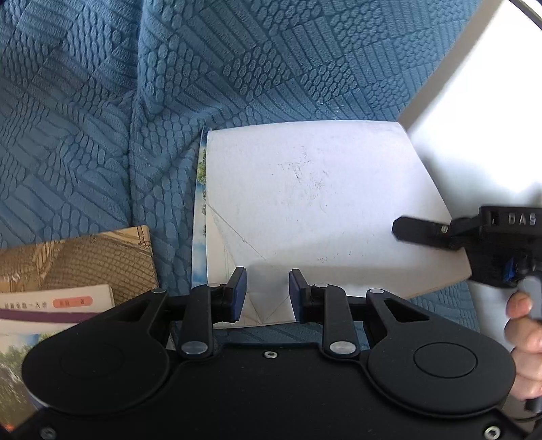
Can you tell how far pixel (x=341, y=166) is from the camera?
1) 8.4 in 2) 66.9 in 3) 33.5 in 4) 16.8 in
1
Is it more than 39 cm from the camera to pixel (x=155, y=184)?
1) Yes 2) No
2
